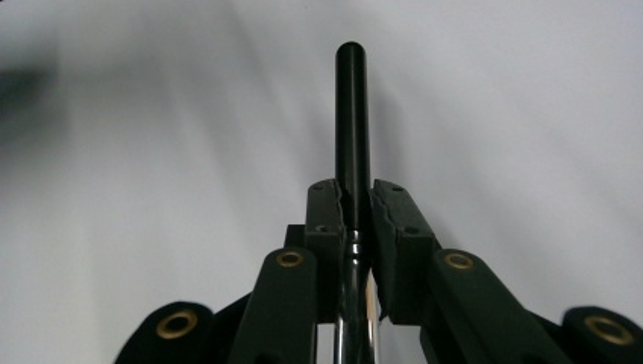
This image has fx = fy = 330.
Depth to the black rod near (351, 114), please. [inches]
4.2 inches, roughly.
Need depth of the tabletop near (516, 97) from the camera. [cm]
Depth: 15.8 centimetres.
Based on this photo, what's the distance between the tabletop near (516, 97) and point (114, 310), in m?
Around 0.209 metres.
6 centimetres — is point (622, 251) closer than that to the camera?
no
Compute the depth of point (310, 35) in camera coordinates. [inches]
Depth: 7.5 inches.
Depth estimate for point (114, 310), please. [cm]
14.2 centimetres or so.
